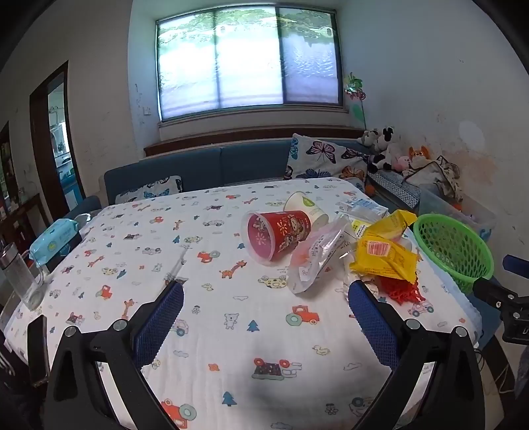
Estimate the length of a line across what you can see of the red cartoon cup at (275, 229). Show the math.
Actual size ≈ 8.8 cm
Opposite edges: (275, 212), (277, 260)
Apparent size = √((277 − 275)² + (260 − 212)²) = 48 px
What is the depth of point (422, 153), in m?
0.975
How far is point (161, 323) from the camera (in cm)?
7.7
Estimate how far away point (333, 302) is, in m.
0.270
